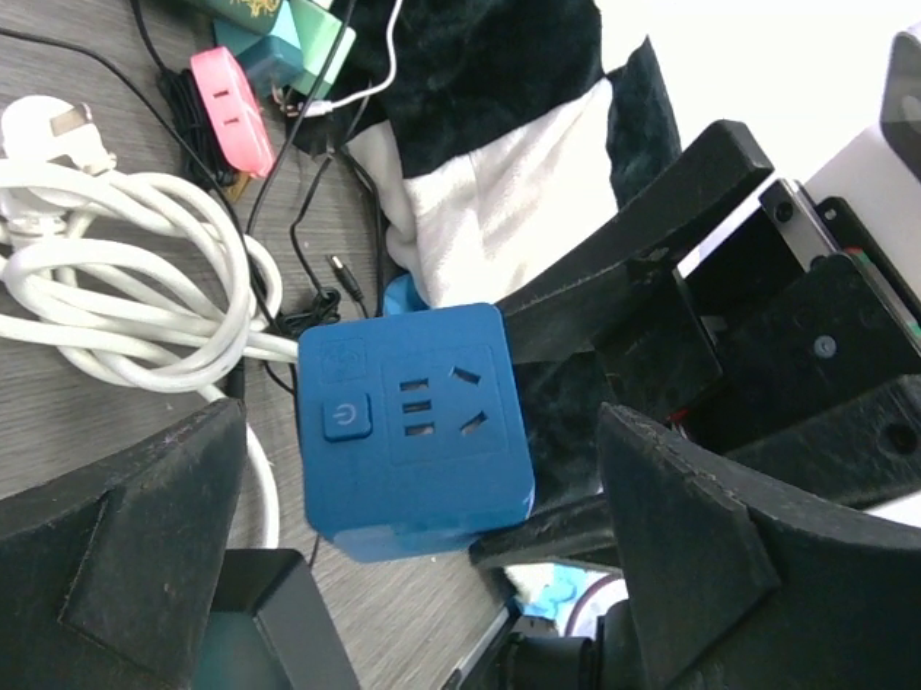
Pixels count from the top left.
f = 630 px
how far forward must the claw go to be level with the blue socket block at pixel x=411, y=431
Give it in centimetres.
0.6 cm
